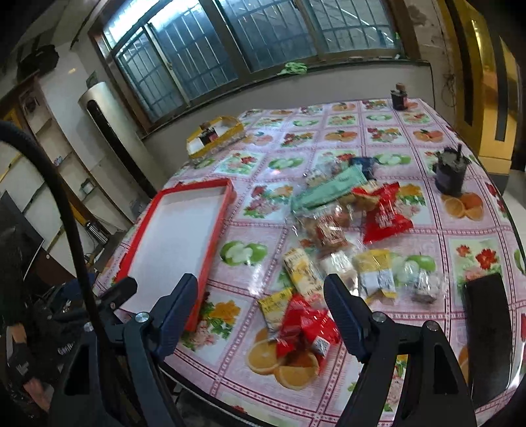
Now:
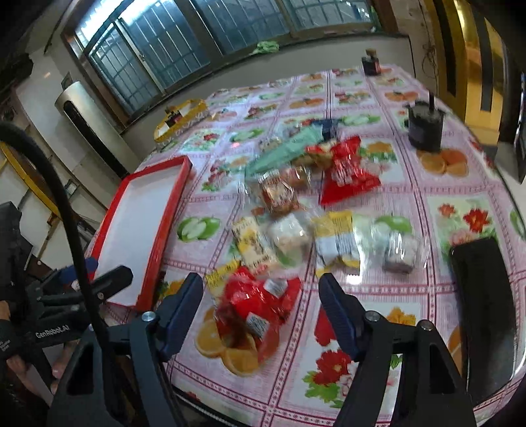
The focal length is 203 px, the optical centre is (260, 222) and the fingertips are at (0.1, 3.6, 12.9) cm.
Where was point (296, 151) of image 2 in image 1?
[341, 190]
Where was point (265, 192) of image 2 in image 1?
[319, 229]
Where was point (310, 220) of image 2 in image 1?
[355, 256]
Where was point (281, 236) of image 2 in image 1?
[333, 270]
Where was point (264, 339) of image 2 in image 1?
[325, 357]
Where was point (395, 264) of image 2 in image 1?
[422, 296]
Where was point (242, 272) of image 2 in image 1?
[300, 300]
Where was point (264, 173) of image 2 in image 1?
[313, 209]
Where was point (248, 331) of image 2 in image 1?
[312, 351]
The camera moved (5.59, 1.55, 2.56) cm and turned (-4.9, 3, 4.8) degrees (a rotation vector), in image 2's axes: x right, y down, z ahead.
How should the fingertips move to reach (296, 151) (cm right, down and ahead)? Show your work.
Same point in image 1: (341, 190)
Lens distortion: too large to triangulate
Depth by eye ≈ 28.2 cm
Right of the camera ≈ 5.2 cm
Down from the camera ≈ -10.4 cm
Offset = (right, down, depth) − fingertips = (5.2, -10.4, 28.2) − (0.1, 3.6, 12.9) = (5.1, -14.0, 15.3) cm
Is that point where the fingertips would close? no
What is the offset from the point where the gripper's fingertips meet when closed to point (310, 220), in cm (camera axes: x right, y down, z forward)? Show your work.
Same point in image 1: (355, 256)
Lens distortion: too large to triangulate
Depth by eye ≈ 22.3 cm
Right of the camera = (x − centre x) × depth / focal length = (310 − 260) × 22.3 / 203 = 5.5 cm
Down from the camera = (y − centre y) × depth / focal length = (220 − 222) × 22.3 / 203 = -0.2 cm
Offset = (right, down, depth) − fingertips = (5.5, -0.2, 22.3) − (0.1, 3.6, 12.9) = (5.4, -3.8, 9.4) cm
Is that point where the fingertips would close? no
